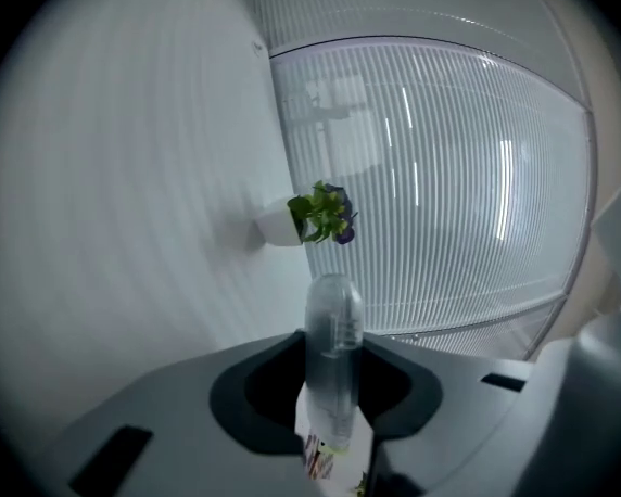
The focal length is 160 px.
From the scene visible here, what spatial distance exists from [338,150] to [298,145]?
102 mm

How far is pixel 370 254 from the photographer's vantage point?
470 mm

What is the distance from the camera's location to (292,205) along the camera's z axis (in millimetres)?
225

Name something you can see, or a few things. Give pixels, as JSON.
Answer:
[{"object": "plastic bottle", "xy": [333, 336]}]

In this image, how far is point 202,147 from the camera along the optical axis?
0.503 ft

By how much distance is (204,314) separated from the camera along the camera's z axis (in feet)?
0.481

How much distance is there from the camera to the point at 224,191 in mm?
192

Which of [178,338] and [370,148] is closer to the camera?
[178,338]

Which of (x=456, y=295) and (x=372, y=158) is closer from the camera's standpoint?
(x=372, y=158)

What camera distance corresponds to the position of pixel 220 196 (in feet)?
0.613

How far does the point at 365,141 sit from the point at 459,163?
0.259 meters

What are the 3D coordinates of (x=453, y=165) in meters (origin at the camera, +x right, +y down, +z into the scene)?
(0.363, -0.220, 0.311)

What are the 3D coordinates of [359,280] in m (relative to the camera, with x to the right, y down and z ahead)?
(0.162, 0.106, 0.517)

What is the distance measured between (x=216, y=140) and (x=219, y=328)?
0.746ft

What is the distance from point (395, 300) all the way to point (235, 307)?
1.731 feet

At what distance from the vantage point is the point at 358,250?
1.547 feet

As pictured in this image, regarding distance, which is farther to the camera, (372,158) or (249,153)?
(372,158)

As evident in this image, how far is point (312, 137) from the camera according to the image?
365 mm
